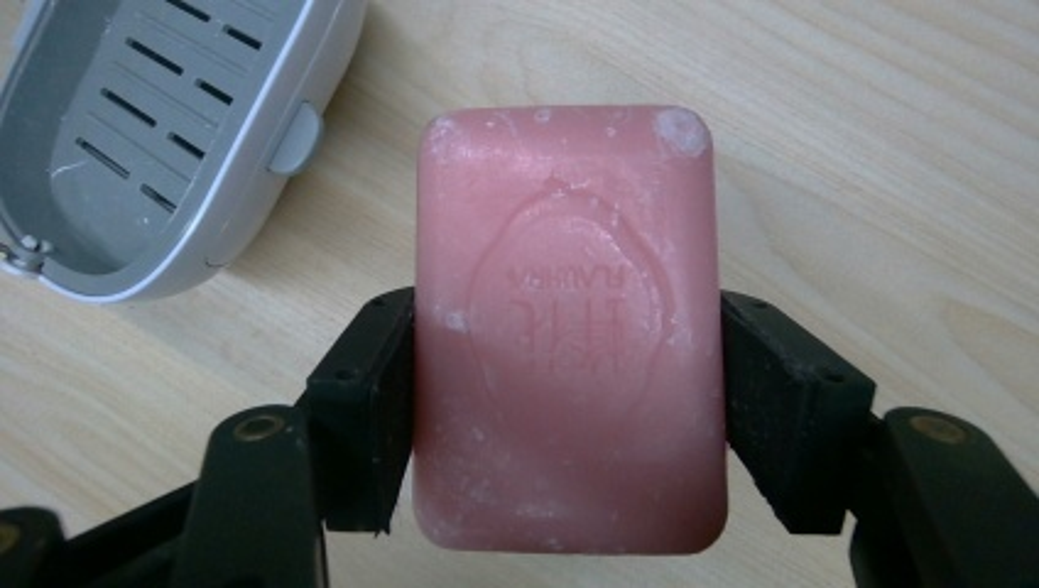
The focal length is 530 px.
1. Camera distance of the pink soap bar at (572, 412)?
8.4 cm from the camera.
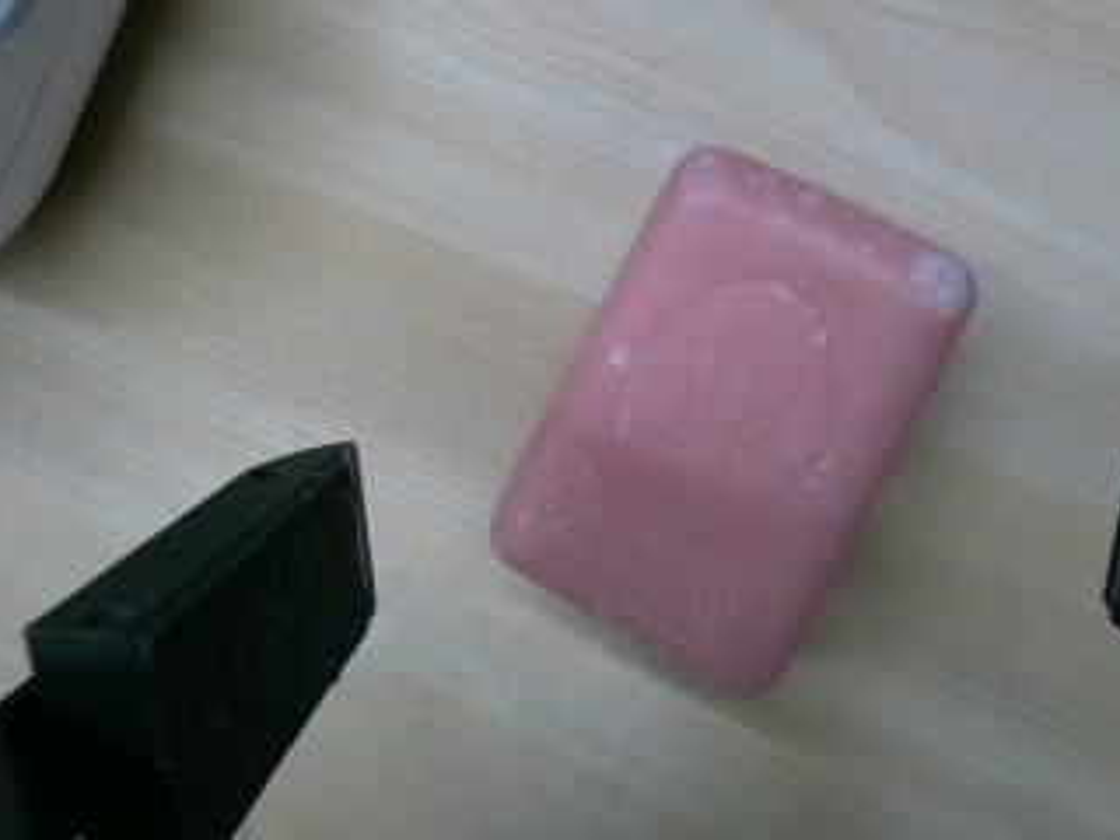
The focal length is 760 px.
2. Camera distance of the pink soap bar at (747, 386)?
11.4 cm from the camera.
